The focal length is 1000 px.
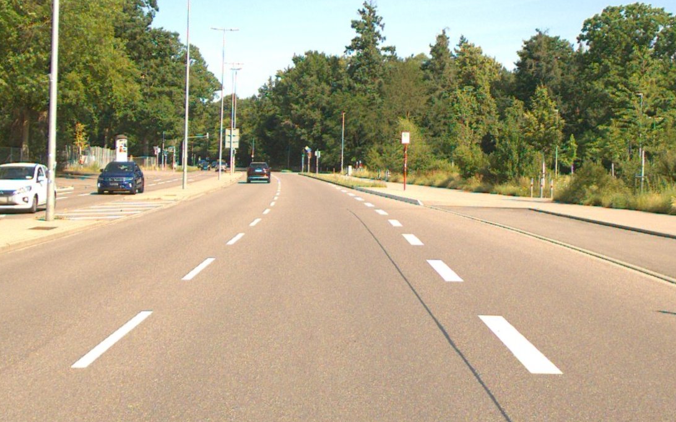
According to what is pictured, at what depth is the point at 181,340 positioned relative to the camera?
8670mm

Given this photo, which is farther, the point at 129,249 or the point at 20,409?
the point at 129,249

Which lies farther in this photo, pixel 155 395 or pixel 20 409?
pixel 155 395

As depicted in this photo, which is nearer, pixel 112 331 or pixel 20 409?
pixel 20 409

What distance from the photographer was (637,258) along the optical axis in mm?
16553

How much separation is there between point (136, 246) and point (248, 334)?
31.8 feet

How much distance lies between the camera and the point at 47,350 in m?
8.24

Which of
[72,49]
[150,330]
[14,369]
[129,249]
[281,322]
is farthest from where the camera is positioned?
[72,49]

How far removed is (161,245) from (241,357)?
36.2 feet

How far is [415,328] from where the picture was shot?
9222mm

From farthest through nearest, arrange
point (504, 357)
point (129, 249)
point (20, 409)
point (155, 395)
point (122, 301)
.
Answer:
1. point (129, 249)
2. point (122, 301)
3. point (504, 357)
4. point (155, 395)
5. point (20, 409)

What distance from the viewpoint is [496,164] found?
61677mm

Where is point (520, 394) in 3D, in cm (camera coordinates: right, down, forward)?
(120, 115, 663)

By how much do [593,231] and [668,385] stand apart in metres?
16.1

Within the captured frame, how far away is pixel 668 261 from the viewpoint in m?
15.8

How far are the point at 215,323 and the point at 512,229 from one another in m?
14.8

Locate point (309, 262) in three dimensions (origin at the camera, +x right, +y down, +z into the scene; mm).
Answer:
(-441, 746, 15334)

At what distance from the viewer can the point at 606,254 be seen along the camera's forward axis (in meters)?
17.4

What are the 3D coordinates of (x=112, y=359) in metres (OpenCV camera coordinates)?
(-1.76, 1.10, 7.90)

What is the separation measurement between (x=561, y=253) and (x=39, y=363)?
37.8 feet

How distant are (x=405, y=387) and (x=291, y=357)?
131 cm

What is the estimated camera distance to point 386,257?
16.0 m

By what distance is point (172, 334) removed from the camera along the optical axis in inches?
353
